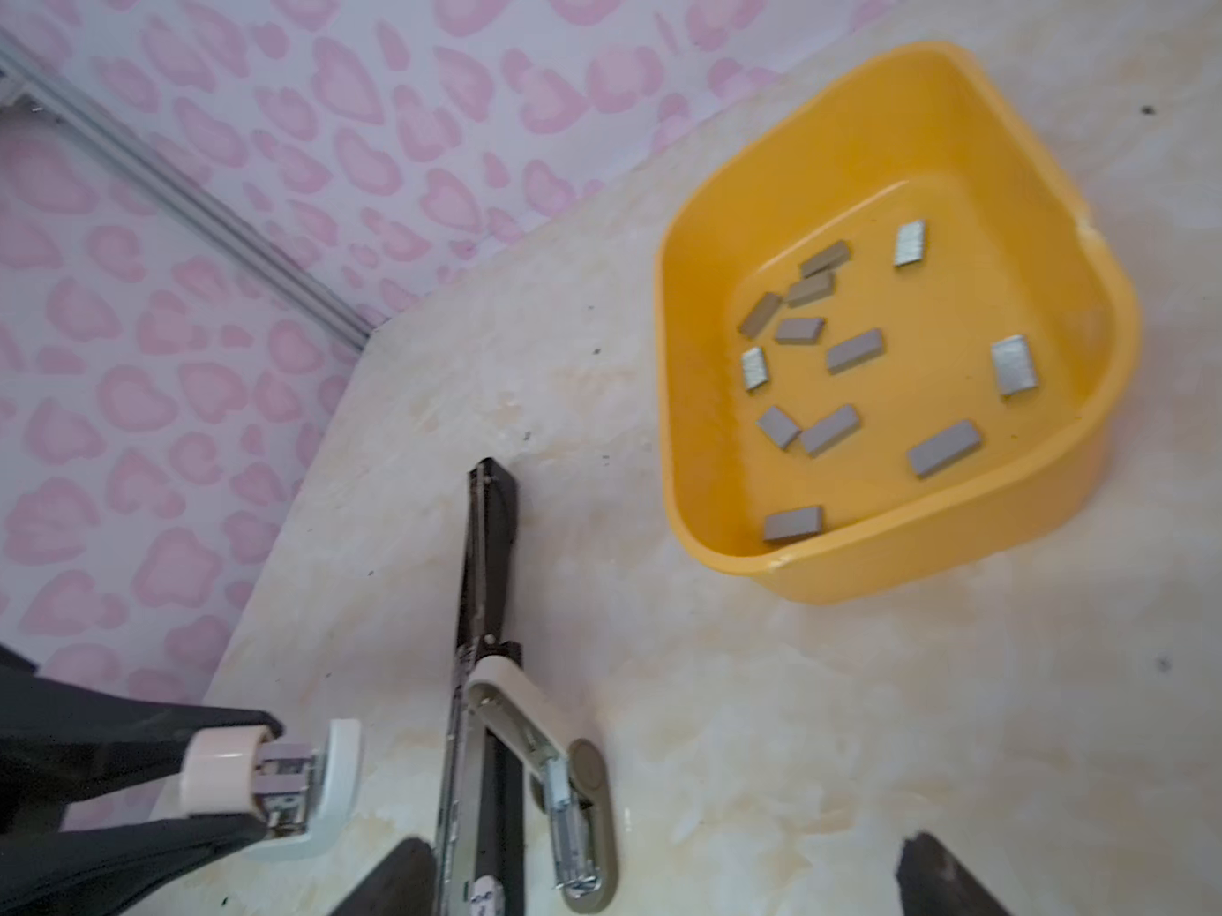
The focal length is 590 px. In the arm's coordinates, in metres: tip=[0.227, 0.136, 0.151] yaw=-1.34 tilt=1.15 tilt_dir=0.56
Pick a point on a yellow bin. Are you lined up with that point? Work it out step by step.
Yellow bin: pixel (909, 145)
Going straight down, the gripper lands at: (917, 903)
Error right in the image ≈ 0.078 m
Error up in the image ≈ 0.314 m
Image right, in the arm's axes = (cos(yaw), sin(yaw)) = (cos(-1.34), sin(-1.34)) = (0.229, -0.973)
Image up, in the arm's axes = (-sin(yaw), cos(yaw)) = (0.973, 0.229)
Move = error right × image right + error up × image up = 0.078 × (0.229, -0.973) + 0.314 × (0.973, 0.229) = (0.323, -0.004) m
Goal = tip + move = (0.227, 0.136) + (0.323, -0.004) = (0.550, 0.132) m
Length of the move = √(0.323² + (-0.004)²) = 0.323 m
Lined up (within 0.02 m)? 0.323 ≥ 0.02, so no
